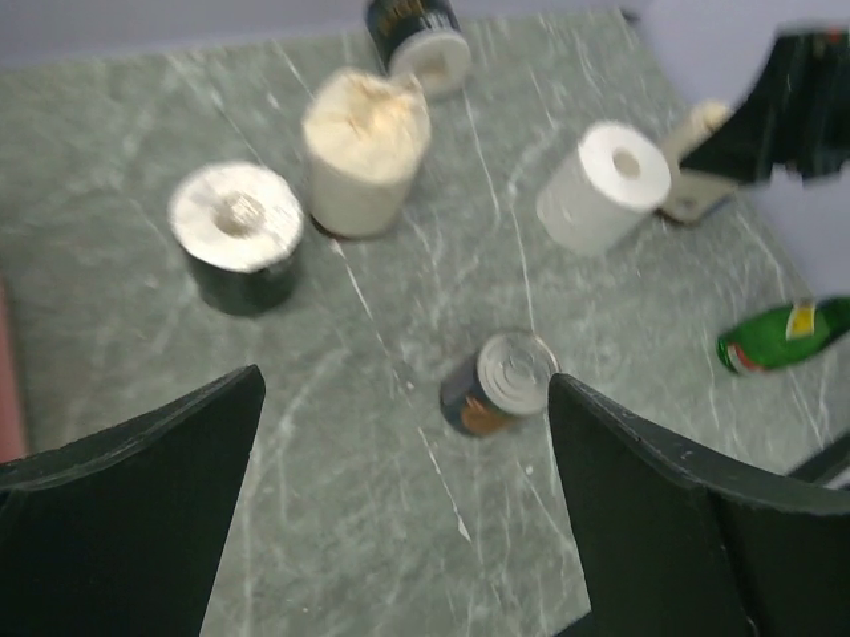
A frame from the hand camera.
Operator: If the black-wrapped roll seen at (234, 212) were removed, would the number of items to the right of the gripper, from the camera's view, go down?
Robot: no
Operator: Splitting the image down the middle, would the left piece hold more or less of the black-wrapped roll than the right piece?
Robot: more
